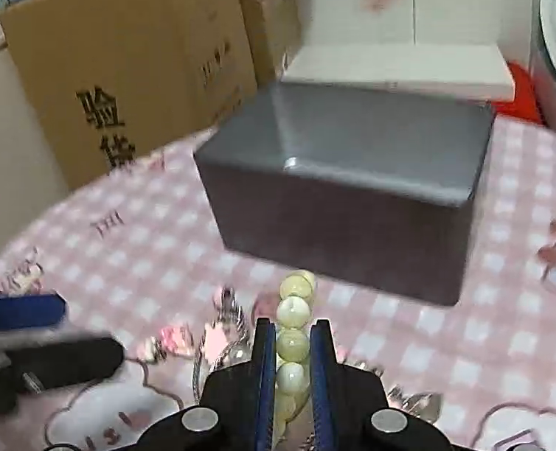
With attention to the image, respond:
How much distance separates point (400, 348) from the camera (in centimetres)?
20.3

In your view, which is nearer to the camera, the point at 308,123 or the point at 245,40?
the point at 308,123

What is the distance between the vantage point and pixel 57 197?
107.8 centimetres

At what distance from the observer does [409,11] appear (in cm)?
123.4

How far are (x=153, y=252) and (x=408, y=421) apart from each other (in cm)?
23.0

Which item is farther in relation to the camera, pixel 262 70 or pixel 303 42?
pixel 303 42

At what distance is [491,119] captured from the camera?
0.711 ft

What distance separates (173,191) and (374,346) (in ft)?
0.627

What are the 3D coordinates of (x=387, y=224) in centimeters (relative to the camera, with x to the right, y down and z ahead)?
(4.8, 0.0, 19.6)

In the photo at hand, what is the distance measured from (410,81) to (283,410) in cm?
109.8

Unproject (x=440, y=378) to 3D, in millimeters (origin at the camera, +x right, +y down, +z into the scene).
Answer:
(72, 68, 186)

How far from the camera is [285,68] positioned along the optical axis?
1246 mm

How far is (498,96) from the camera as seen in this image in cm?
102.5

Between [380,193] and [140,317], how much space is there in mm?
147

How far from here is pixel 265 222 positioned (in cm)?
23.7

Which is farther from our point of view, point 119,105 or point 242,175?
point 119,105

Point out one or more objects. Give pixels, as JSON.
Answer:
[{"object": "green bead bracelet", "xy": [293, 345]}]

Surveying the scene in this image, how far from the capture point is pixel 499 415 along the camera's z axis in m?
0.166
